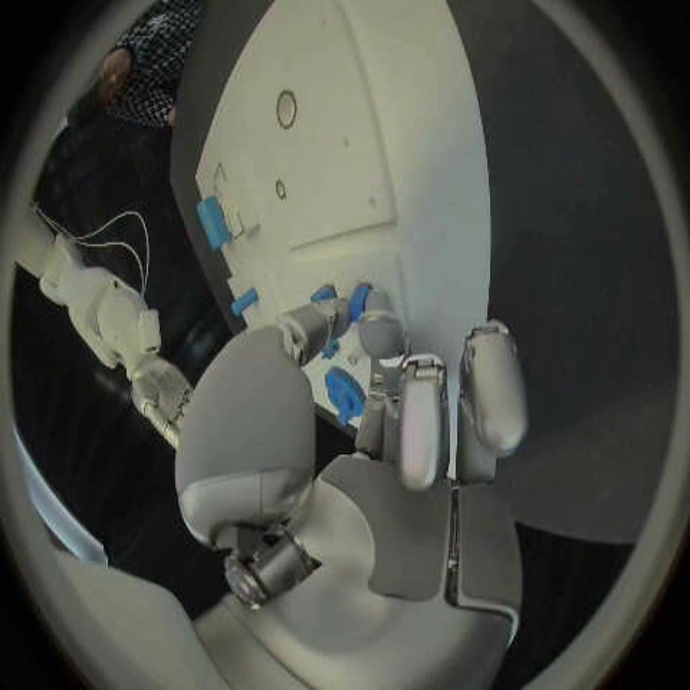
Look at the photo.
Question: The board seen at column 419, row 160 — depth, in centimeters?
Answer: Approx. 7.5 cm.

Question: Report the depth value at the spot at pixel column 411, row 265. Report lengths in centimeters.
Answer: Approx. 10.7 cm.

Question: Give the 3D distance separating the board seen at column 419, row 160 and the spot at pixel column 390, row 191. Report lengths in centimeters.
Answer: Approx. 2.1 cm.

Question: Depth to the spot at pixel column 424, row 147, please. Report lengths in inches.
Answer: Approx. 2.8 in.

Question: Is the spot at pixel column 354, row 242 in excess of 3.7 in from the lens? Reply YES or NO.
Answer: YES.

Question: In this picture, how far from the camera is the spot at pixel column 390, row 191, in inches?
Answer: Approx. 3.5 in.

